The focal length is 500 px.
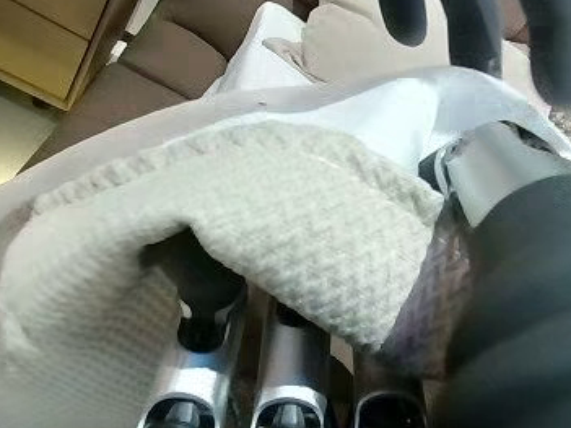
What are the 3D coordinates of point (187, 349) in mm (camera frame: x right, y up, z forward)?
(-17, -25, 96)

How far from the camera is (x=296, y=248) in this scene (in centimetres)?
8.2

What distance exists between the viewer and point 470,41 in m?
0.134

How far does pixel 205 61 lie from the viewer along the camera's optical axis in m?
0.987

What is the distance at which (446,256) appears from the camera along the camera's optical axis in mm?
81

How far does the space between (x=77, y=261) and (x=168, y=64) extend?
902mm

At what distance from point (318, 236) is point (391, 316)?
0.71 inches

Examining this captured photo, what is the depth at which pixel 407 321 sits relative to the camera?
0.271ft

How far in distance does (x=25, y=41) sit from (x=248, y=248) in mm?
941

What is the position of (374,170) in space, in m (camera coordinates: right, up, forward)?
(0.016, 0.008, 0.083)

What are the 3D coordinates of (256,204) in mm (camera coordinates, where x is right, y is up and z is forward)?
(-4, 2, 83)

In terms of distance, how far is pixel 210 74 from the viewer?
3.170 ft

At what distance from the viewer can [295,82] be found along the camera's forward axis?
0.801 m

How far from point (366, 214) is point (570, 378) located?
1.60 inches

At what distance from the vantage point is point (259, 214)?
8.3 cm

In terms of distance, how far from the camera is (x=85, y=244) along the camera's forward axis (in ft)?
0.305
